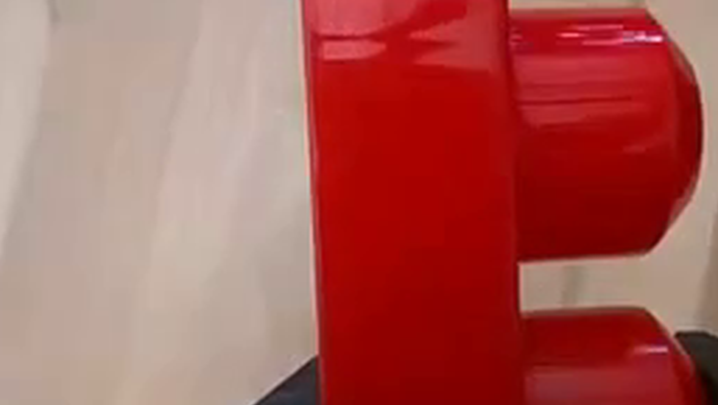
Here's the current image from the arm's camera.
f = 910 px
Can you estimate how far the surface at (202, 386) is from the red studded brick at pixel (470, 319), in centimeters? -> 23.4 cm
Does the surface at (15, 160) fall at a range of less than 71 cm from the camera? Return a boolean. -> True
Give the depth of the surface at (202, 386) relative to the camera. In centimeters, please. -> 30.2 cm
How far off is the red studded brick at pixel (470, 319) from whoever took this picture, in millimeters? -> 82 mm
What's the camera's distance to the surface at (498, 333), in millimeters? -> 82 mm
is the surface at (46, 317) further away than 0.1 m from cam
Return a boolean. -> True
